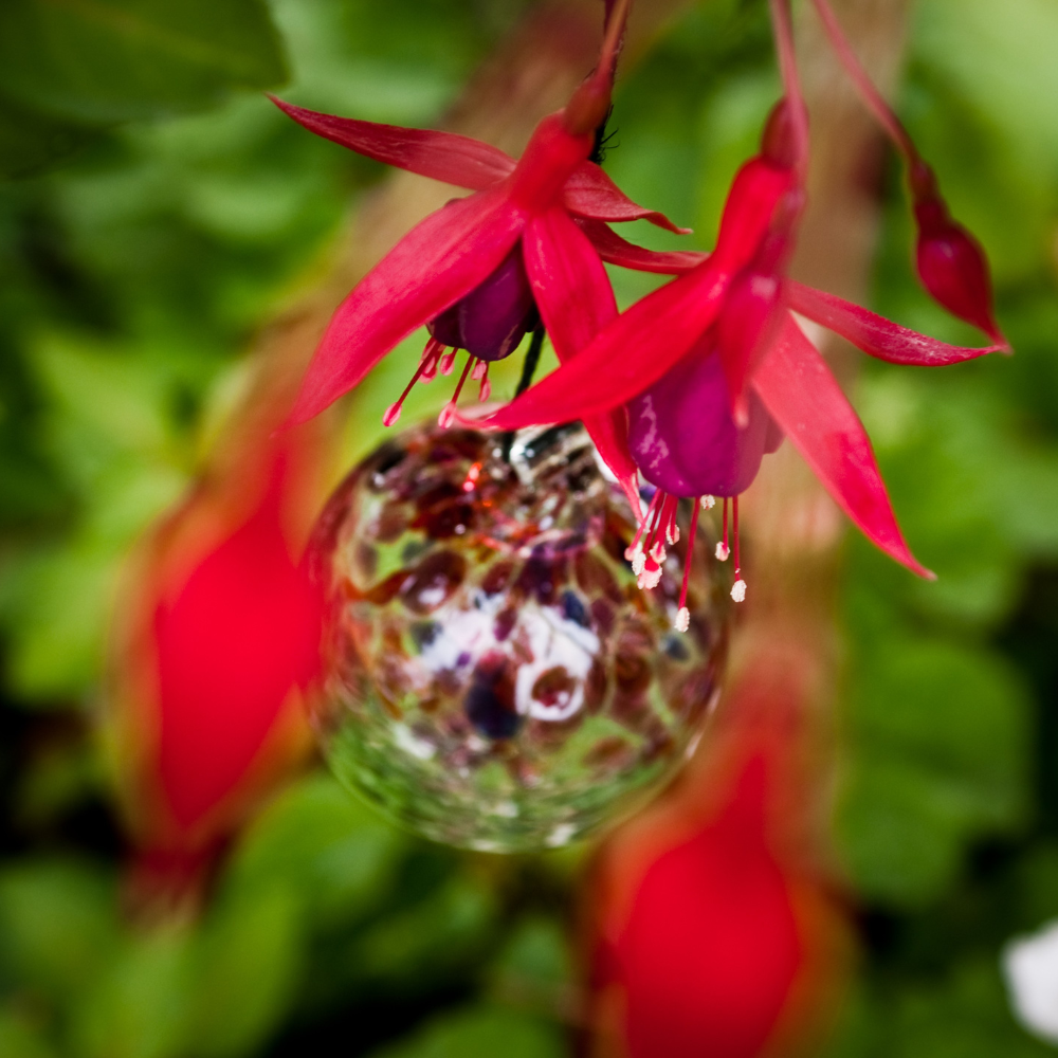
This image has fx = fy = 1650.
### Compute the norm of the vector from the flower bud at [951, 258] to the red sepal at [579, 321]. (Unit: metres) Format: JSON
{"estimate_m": 0.048}

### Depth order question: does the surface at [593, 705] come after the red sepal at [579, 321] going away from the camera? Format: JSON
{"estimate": true}

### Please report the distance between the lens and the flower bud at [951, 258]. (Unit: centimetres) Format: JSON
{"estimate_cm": 19.7}

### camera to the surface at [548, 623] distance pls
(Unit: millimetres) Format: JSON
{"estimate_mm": 224}

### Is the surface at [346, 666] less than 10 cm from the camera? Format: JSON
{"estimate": false}

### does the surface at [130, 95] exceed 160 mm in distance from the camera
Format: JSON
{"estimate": true}

